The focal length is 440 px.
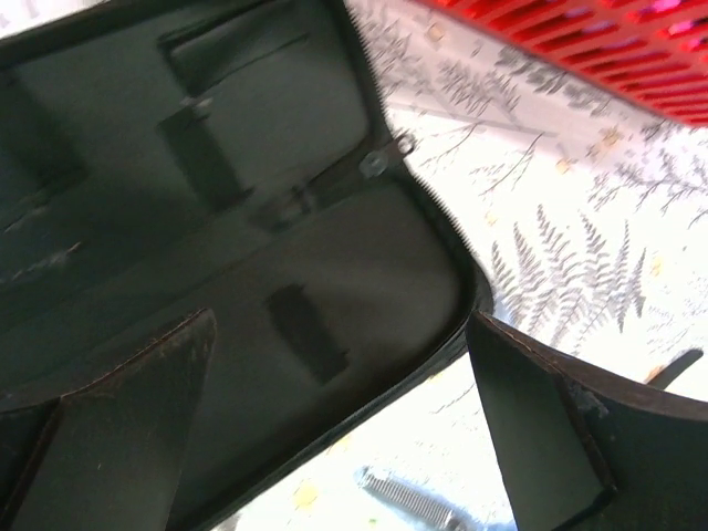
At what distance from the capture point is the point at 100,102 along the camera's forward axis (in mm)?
159

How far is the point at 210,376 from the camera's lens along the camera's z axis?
0.576 ft

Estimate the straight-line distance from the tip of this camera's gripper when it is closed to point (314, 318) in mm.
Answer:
38

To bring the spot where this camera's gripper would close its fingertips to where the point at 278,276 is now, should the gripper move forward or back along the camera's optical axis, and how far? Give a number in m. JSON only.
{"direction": "forward", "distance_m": 0.041}

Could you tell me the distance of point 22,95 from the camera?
14.9 cm

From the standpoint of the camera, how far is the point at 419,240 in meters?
0.199

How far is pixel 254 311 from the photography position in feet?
0.607

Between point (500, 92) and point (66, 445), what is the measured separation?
0.795 feet

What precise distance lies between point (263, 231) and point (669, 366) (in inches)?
11.93

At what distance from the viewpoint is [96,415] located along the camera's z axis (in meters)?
0.080

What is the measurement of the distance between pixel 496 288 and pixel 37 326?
22.1 centimetres

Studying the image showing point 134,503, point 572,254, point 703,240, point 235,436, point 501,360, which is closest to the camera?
point 134,503

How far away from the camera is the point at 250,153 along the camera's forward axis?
0.184 m

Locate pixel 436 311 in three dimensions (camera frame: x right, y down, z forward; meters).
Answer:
(0.040, 0.018, 0.190)

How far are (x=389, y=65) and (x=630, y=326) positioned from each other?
0.232m

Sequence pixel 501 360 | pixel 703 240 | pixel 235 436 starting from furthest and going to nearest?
pixel 703 240 > pixel 235 436 > pixel 501 360

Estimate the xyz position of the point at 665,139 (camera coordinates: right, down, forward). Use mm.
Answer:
(209, -84, 279)

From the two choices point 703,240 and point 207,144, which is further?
point 703,240

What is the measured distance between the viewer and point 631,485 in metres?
0.066

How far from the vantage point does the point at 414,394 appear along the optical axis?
0.236 metres

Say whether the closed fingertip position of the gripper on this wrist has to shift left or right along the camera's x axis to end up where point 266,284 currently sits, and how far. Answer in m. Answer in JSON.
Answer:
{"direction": "left", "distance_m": 0.033}

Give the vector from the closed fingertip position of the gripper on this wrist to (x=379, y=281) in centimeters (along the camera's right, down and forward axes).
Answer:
(1.7, -1.3, 4.3)

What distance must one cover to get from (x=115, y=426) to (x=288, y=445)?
0.307ft

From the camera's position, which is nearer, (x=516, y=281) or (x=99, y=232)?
(x=99, y=232)

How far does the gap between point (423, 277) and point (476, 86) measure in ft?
0.363

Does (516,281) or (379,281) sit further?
(516,281)

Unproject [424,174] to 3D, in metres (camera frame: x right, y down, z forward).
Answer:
(0.041, -0.049, 0.223)
